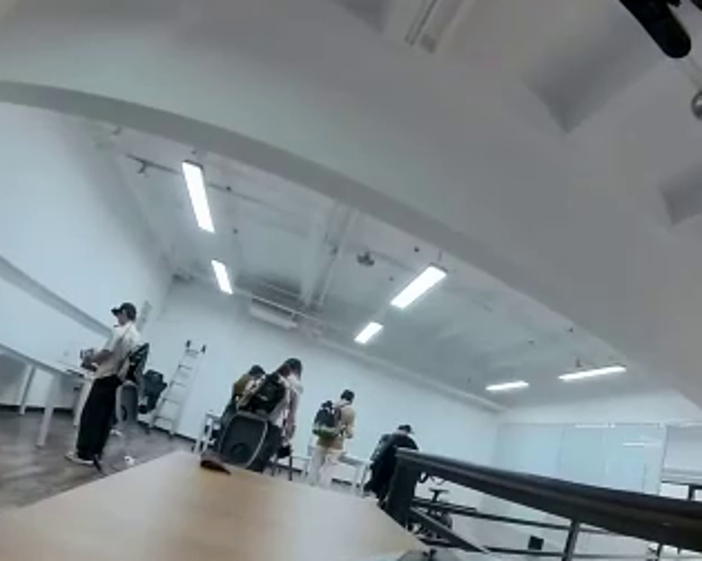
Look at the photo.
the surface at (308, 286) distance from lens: 6.41 metres.
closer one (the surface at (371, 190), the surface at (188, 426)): The surface at (371, 190).
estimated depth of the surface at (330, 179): 1.94 metres.
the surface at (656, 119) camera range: 2.12 metres.
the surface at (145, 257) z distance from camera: 5.83 metres.
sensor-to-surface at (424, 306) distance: 5.88 metres.
